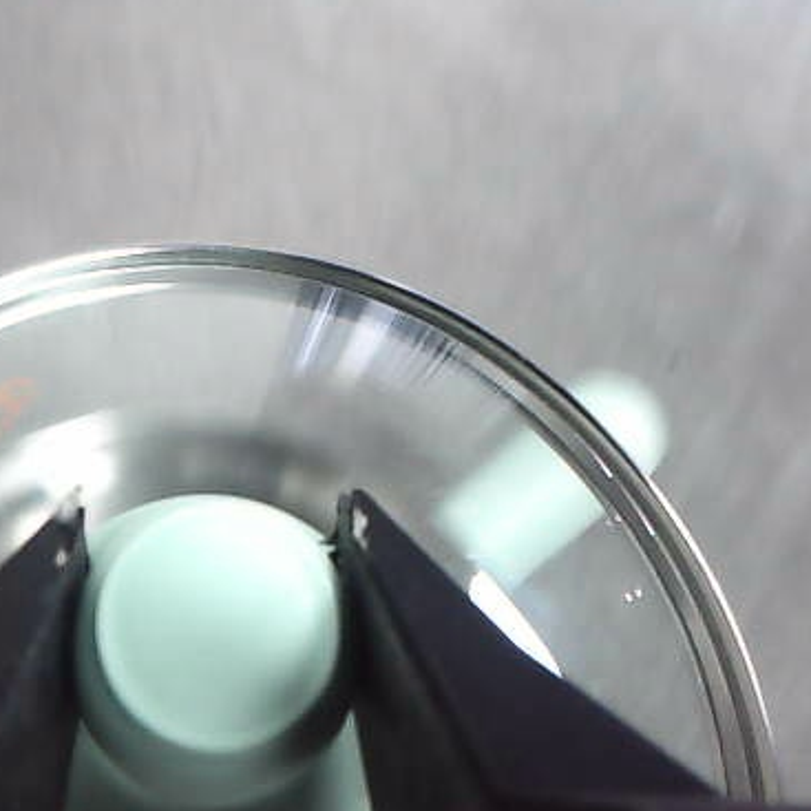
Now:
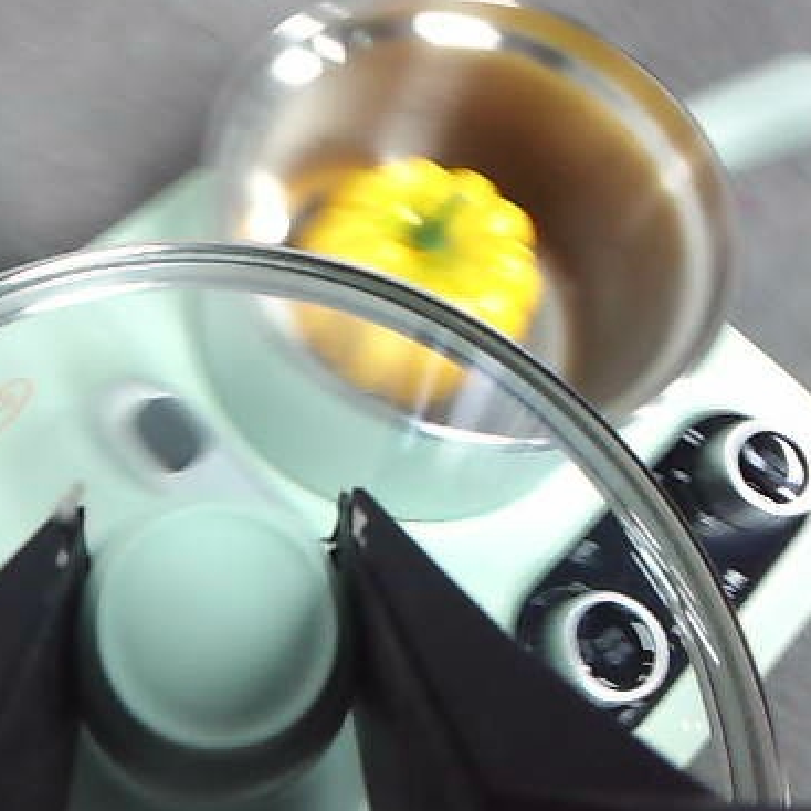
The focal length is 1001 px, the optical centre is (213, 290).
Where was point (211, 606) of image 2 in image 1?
moved
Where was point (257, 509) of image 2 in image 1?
moved
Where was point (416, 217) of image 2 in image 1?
hidden
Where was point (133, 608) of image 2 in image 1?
moved
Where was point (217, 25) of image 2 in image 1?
out of view
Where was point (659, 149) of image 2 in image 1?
hidden
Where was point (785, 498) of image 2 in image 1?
out of view
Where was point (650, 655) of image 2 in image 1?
out of view
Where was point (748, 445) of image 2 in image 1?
out of view
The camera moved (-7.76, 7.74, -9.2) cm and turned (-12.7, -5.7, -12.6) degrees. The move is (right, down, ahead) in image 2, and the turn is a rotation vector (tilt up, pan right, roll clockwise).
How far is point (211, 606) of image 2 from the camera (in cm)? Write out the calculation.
In image 1: it moved, so can't triangulate
Depth ~ 10.4 cm
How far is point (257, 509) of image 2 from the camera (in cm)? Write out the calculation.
In image 1: it moved, so can't triangulate
Depth ~ 11.1 cm
